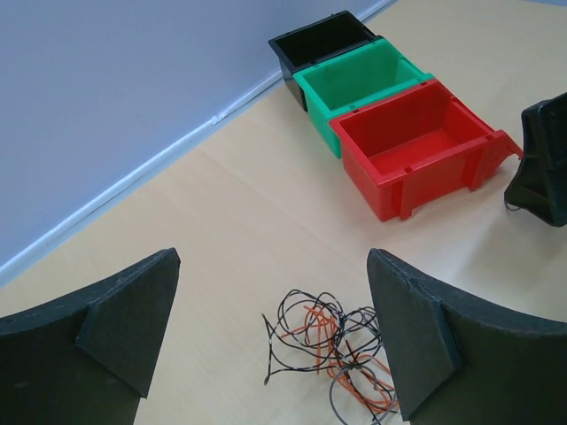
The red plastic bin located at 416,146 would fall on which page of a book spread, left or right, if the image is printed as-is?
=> right
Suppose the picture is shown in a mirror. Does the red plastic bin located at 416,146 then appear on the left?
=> yes
